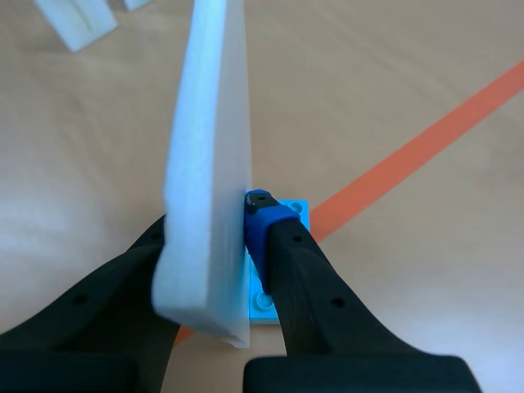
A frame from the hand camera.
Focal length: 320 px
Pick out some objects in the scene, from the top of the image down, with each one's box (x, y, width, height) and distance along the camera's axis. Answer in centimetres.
- white plastic block: [34, 0, 83, 52]; 31.4 cm
- blue lego brick: [246, 200, 63, 124]; 15.2 cm

